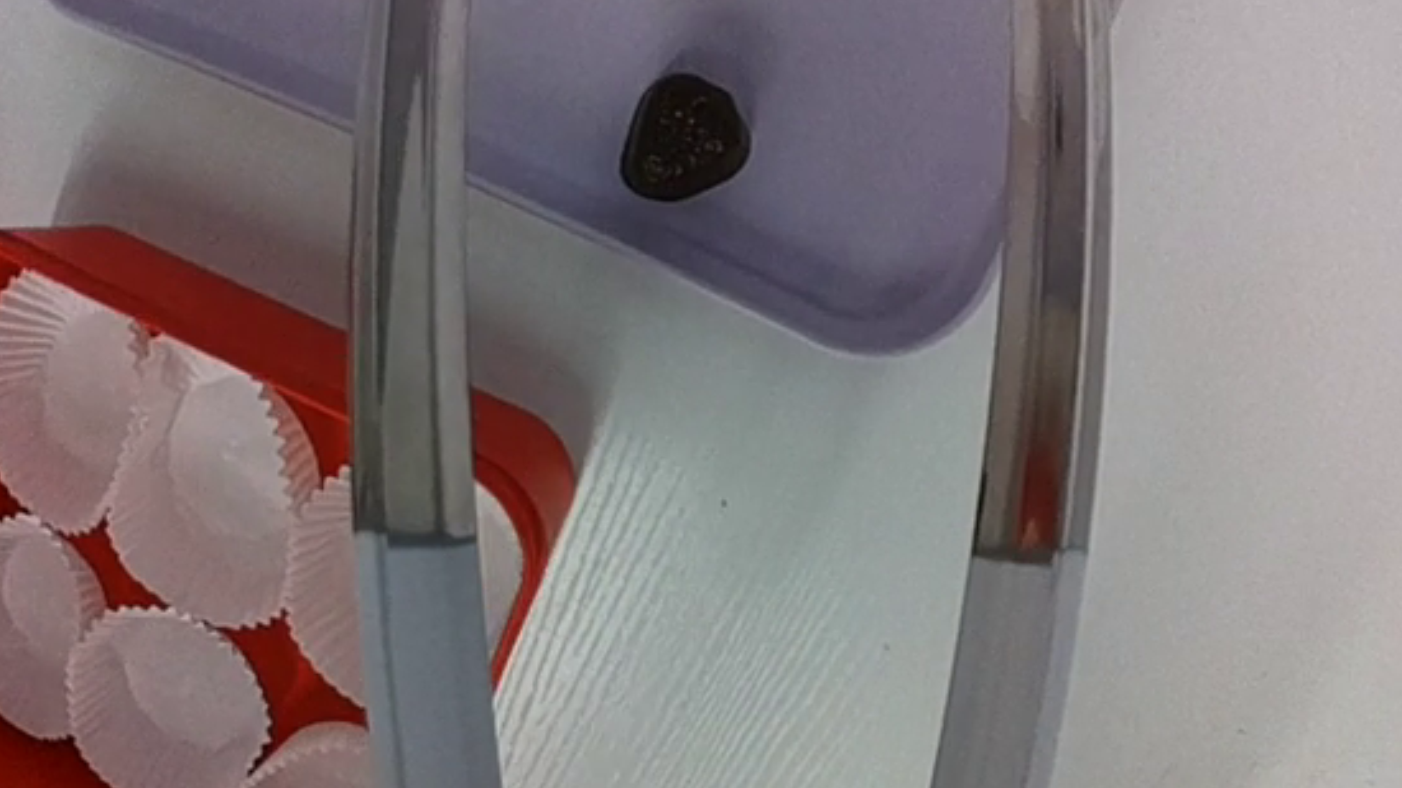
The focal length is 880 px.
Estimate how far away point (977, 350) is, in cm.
23.4
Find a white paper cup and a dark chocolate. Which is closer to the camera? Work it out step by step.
White paper cup: at (169, 715), depth ~ 24.7 cm
Dark chocolate: at (689, 131), depth ~ 20.3 cm
Depths: 20.3 < 24.7
Closer: dark chocolate
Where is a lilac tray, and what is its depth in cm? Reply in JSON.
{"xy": [855, 26], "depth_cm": 21.2}
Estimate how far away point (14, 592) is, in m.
0.236
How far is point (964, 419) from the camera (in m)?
0.238
